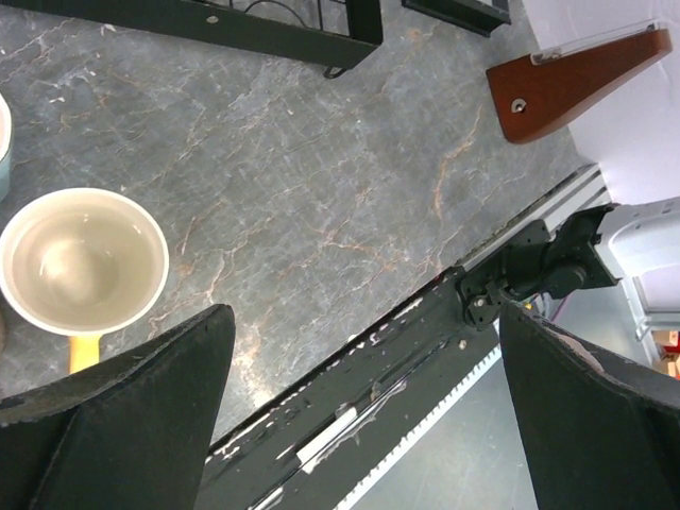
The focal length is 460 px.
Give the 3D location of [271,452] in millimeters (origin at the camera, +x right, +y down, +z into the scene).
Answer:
(-59, 171, 402)

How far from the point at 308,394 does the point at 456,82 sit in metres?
0.421

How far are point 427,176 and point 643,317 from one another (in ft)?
1.739

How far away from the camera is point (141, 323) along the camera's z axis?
360 millimetres

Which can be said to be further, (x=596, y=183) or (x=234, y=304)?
(x=596, y=183)

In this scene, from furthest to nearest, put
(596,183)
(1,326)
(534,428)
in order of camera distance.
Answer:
(596,183) > (1,326) > (534,428)

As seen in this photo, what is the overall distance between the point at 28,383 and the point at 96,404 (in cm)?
30.1

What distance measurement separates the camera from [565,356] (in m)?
0.096

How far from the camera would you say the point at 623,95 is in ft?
2.179

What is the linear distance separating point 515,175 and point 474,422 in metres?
0.333

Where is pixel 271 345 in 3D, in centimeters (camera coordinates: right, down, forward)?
(-6.0, 8.1, 41.3)

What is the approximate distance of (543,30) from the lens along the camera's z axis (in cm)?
68.9

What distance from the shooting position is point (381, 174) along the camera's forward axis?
1.634 feet

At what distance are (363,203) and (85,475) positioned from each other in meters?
0.421

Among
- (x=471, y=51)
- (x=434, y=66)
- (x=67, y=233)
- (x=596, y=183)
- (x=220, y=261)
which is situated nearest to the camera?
(x=67, y=233)

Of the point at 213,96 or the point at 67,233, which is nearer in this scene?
the point at 67,233

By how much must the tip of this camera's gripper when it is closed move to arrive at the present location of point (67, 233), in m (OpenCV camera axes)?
(-0.194, -0.034, 0.177)

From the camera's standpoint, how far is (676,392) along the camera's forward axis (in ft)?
0.241

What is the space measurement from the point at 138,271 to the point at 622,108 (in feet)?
2.337

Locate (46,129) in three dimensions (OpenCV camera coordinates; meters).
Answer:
(-0.210, -0.090, 0.342)

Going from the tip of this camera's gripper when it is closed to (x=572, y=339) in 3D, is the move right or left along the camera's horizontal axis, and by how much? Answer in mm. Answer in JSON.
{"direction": "right", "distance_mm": 47}

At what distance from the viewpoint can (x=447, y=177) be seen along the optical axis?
1.808ft

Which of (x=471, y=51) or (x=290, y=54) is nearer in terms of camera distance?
(x=290, y=54)

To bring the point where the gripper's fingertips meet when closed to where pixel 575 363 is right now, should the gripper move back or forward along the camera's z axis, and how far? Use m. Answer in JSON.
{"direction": "back", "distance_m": 0.058}

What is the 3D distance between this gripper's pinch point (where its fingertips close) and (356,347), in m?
0.318

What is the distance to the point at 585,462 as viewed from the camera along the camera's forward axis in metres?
0.086

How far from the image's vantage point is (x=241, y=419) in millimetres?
393
